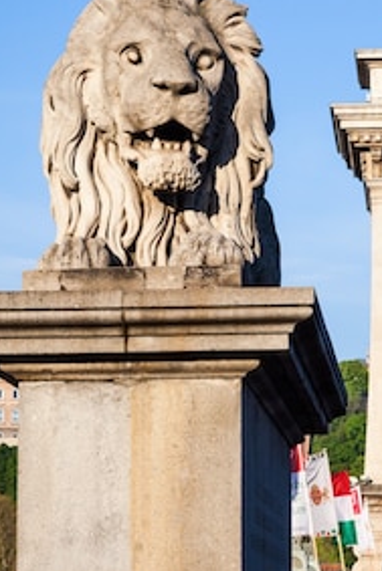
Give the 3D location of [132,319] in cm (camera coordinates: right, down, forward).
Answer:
(-18, 11, 675)

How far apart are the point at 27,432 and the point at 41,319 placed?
1.25 feet

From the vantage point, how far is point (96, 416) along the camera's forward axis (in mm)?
6903

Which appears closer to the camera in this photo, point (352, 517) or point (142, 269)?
point (142, 269)

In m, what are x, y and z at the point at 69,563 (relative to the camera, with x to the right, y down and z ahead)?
(-0.38, 0.87, 6.83)

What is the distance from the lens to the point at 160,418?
22.5 feet

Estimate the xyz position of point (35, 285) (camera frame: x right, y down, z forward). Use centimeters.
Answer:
(-50, 0, 700)

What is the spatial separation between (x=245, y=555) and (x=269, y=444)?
42.3 inches

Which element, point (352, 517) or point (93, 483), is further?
point (352, 517)

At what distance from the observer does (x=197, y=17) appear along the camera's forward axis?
7.57m

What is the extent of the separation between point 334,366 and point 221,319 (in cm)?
196

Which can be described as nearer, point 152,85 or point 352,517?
point 152,85

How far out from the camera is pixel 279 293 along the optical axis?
6.76 meters

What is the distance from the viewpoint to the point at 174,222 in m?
7.36

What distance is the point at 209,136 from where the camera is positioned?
742cm

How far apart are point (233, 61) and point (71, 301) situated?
4.47 ft

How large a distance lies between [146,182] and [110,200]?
0.53 ft

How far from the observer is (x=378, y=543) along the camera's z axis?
45910 mm

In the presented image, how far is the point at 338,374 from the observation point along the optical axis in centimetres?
865

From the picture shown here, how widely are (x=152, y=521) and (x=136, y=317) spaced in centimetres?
64

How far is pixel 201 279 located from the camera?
22.8 ft
